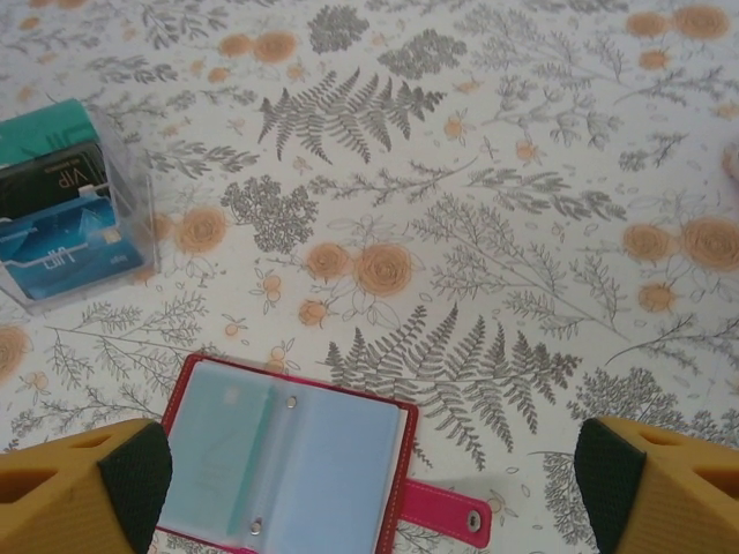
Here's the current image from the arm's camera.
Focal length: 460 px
depth from camera for pixel 119,77
0.434 meters.

Could you estimate how far pixel 437,379 is from the camera?
0.284 meters.

What distance is there between pixel 276,261 and pixel 542,45?
0.283 meters.

Which is the closer of the two, pixel 634,366 or pixel 542,45?
Pixel 634,366.

What's the depth of pixel 0,157 in this frame?
0.329 meters.

Give me the depth of pixel 452,95.
0.369 meters.

What is the distance between the camera and pixel 276,261?
0.332 meters.

I want to know how far pixel 119,77 is from pixel 0,157.
0.150 meters.

